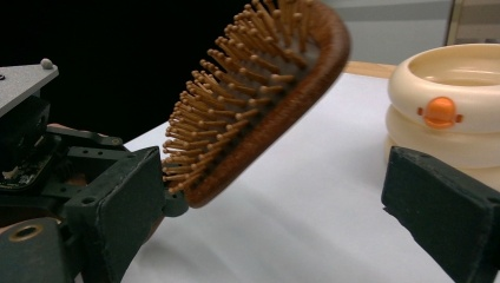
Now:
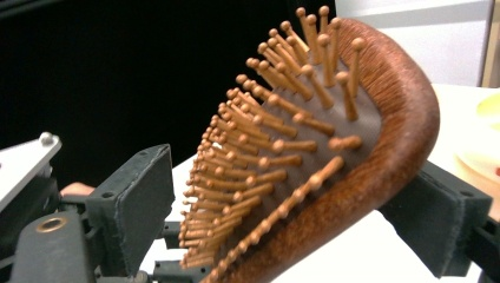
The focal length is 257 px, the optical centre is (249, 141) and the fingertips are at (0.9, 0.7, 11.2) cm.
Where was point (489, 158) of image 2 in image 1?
[415, 101]
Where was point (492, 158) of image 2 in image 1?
[417, 100]
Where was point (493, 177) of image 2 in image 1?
[416, 118]
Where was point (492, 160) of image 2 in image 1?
[416, 102]
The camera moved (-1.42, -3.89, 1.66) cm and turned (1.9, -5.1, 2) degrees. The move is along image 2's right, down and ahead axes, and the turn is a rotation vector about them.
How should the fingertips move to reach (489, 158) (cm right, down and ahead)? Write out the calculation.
In image 1: (415, 101)
Lens distortion: small
With the camera's turn undone = (415, 101) rotated by (-1.9, 5.1, -2) degrees = (447, 101)
Shift in y = 101 − 158 = -57 px
Pixels from centre = 101 − 141 = -40 px
Depth = (focal length × move down − pixels from centre × move ahead) ÷ shift = (257 × (-3.89) − (-40) × 1.66) ÷ (-57) = (-999.73 − (-66.4)) ÷ (-57) = -933.33 ÷ (-57) = 16.4 cm
Right of the camera ≈ 15.5 cm
Down from the camera ≈ 1.1 cm
From the fingertips = (right, down, depth) − fingertips = (15.5, 1.1, 16.4) − (0.9, 0.7, 11.2) = (14.6, 0.4, 5.2) cm
Is that point where the fingertips would close? no
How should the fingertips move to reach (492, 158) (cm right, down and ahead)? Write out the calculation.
In image 1: (417, 100)
Lens distortion: small
With the camera's turn undone = (417, 100) rotated by (-1.9, 5.1, -2) degrees = (449, 100)
Shift in y = 100 − 158 = -58 px
Pixels from centre = 100 − 141 = -41 px
Depth = (focal length × move down − pixels from centre × move ahead) ÷ shift = (257 × (-3.89) − (-41) × 1.66) ÷ (-58) = (-999.73 − (-68.06)) ÷ (-58) = -931.67 ÷ (-58) = 16.1 cm
Right of the camera ≈ 15.4 cm
Down from the camera ≈ 1.1 cm
From the fingertips = (right, down, depth) − fingertips = (15.4, 1.1, 16.1) − (0.9, 0.7, 11.2) = (14.5, 0.4, 4.9) cm
Is that point where the fingertips would close? no
